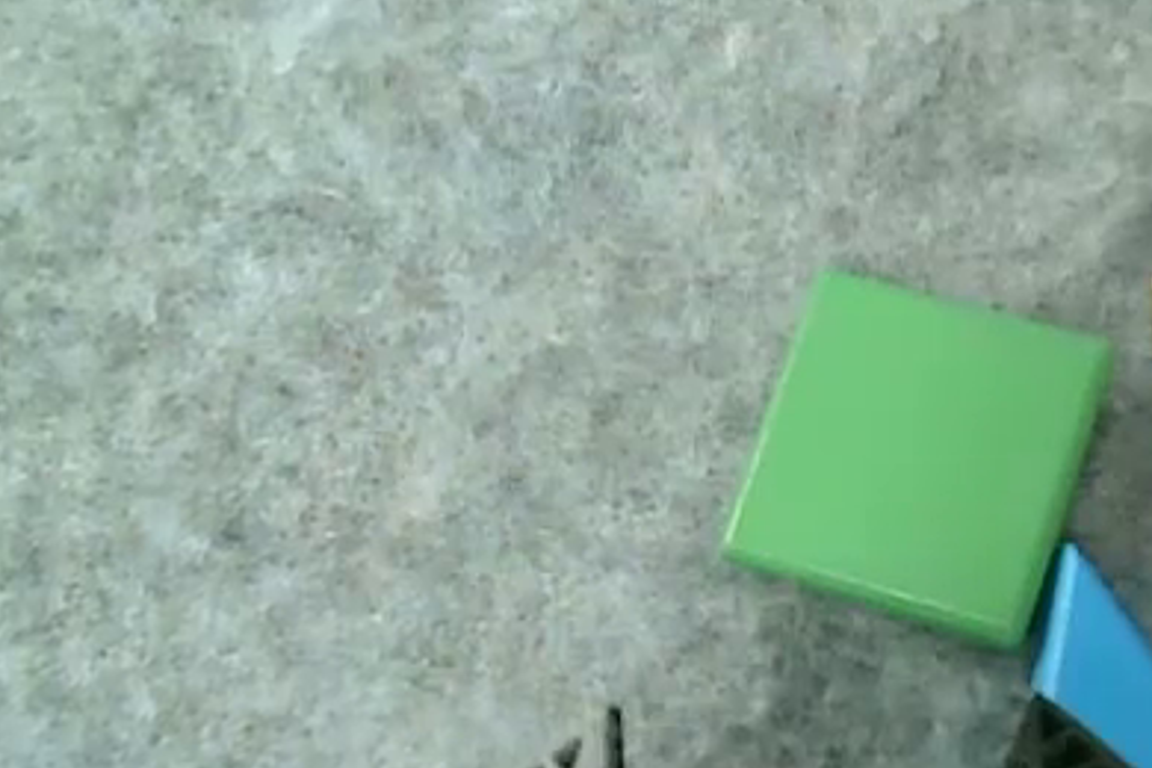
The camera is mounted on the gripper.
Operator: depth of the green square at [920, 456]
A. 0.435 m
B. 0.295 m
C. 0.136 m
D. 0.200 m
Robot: C. 0.136 m
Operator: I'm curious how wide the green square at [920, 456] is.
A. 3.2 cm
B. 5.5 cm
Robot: A. 3.2 cm
